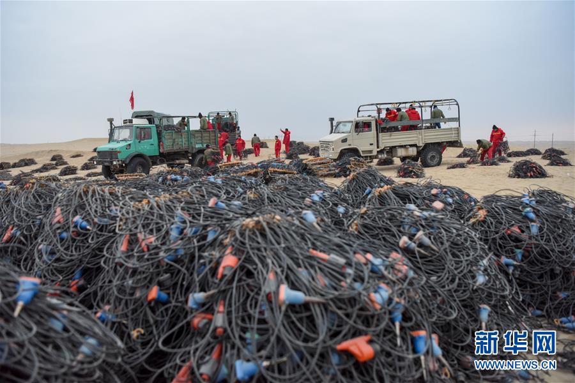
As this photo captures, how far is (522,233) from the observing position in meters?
4.13

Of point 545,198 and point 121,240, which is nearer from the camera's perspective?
point 121,240

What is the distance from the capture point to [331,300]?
7.84ft

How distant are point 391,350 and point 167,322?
5.12 feet

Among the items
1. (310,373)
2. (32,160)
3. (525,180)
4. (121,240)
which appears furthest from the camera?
(32,160)

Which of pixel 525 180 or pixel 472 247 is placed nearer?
pixel 472 247

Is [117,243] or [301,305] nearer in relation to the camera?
[301,305]

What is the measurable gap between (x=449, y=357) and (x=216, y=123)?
1725 centimetres

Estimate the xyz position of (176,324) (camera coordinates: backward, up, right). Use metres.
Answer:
(-2.78, -0.97, -0.81)

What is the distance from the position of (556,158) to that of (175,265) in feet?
60.2

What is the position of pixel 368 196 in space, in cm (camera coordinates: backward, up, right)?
(-523, -7, 111)

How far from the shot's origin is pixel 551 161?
636 inches

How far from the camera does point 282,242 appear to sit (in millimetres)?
2736

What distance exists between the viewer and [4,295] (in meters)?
2.20

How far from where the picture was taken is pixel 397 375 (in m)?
2.31

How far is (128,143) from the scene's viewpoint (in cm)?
1469

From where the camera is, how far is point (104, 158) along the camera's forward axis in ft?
46.8

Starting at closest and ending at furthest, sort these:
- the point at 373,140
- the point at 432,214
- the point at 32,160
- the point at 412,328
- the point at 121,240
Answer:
the point at 412,328 < the point at 121,240 < the point at 432,214 < the point at 373,140 < the point at 32,160

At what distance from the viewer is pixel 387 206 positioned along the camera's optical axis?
4.11 m

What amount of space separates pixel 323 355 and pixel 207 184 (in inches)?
135

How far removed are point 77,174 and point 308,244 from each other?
64.0 feet

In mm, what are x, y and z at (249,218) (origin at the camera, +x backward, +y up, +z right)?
(-3000, -214, -299)

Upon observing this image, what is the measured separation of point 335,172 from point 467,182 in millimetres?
4264
